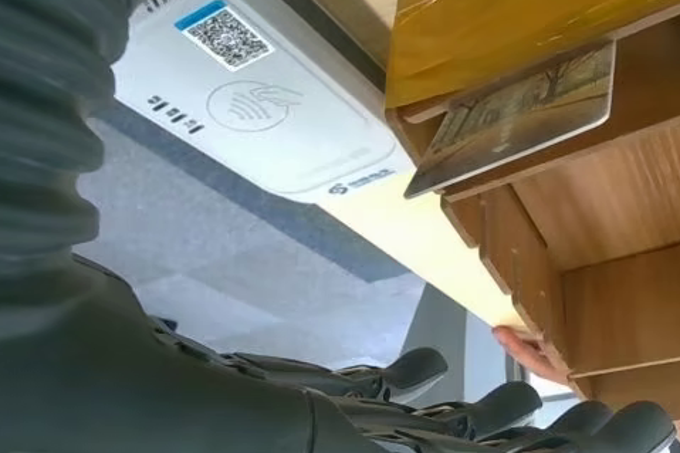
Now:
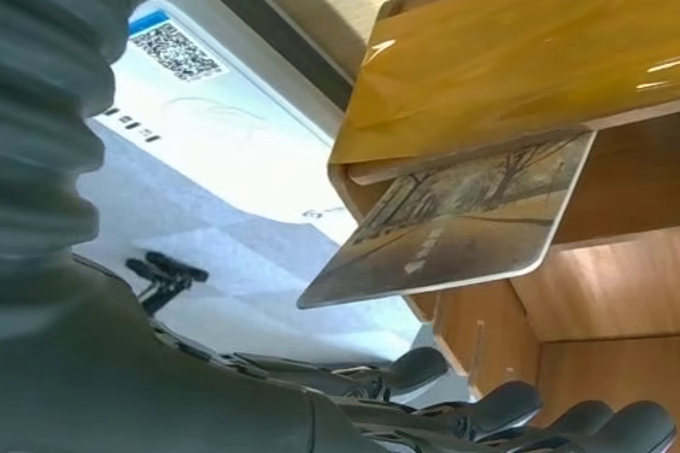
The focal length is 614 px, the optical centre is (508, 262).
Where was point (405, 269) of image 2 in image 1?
[493, 151]
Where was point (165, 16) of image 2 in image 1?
[223, 3]
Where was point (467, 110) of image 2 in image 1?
[502, 45]
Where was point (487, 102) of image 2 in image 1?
[518, 36]
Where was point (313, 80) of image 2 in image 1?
[343, 54]
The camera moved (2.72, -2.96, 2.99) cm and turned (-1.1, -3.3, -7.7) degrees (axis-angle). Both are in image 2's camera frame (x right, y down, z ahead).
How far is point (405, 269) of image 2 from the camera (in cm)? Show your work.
Match in image 1: (493, 151)
Lens distortion: small
Without the rotation = (493, 151) rotated by (1.1, 3.3, 7.7) degrees = (544, 140)
Disparity in x = 544 − 405 = 139 px
Pixels from centre = 544 − 508 = 36 px
Depth = (focal length × move right − pixels from centre × move ahead) / disparity = (614 × 2.72 − 36 × 2.99) / 139 = (1670.08 − 107.64) / 139 = 1562.44 / 139 = 11.2 cm
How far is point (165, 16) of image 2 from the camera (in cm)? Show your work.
Match in image 1: (223, 3)
Lens distortion: small
Without the rotation = (223, 3) rotated by (1.1, 3.3, 7.7) degrees = (300, -38)
Disparity in x = 300 − 165 = 135 px
Pixels from centre = 300 − 508 = -208 px
Depth = (focal length × move right − pixels from centre × move ahead) / disparity = (614 × 2.72 − (-208) × 2.99) / 135 = (1670.08 − (-621.92)) / 135 = 2292 / 135 = 17.0 cm
